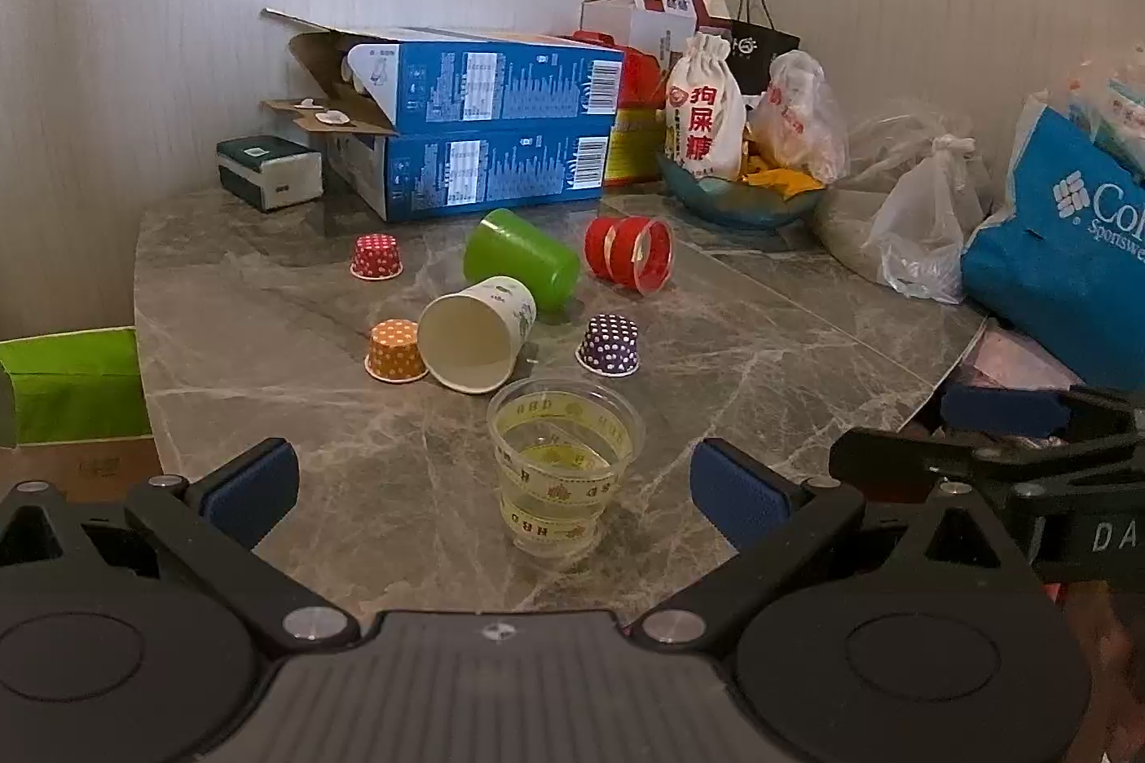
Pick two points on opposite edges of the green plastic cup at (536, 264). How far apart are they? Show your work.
Real size ≈ 9.9 cm
Endpoints: (469, 239), (577, 280)
Apparent size = √((577 - 469)² + (280 - 239)²) = 116 px
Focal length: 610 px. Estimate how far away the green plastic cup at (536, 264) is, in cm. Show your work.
Depth = focal length × real size / apparent size = 610 × 9.9 / 116 = 52.1 cm
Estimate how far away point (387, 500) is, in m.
0.332
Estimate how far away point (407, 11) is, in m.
0.837
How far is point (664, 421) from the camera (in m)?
0.410
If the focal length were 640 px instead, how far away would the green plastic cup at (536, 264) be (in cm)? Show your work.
Depth = focal length × real size / apparent size = 640 × 9.9 / 116 = 54.6 cm
